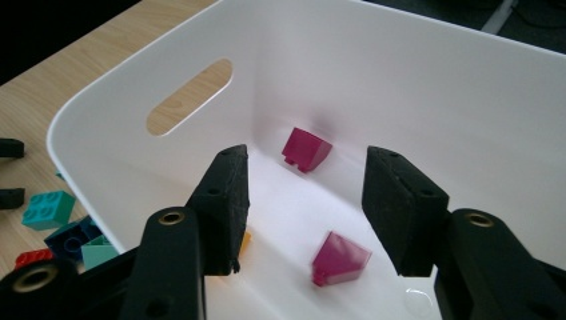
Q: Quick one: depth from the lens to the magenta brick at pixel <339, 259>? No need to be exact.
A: ~21 cm.
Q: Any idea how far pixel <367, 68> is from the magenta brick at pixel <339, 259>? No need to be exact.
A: ~14 cm.
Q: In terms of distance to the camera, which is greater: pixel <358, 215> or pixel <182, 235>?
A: Pixel <358, 215>.
